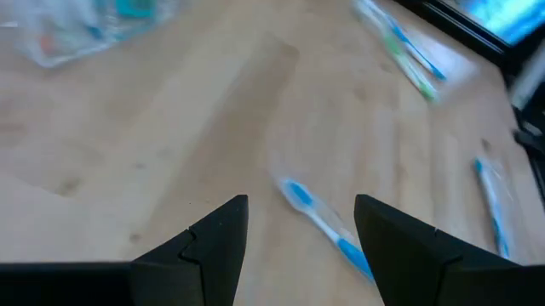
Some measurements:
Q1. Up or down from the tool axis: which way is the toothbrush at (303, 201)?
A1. Down

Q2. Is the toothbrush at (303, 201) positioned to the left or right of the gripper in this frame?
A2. Right

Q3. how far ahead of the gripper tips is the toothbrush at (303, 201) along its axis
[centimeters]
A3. 10.5 centimeters

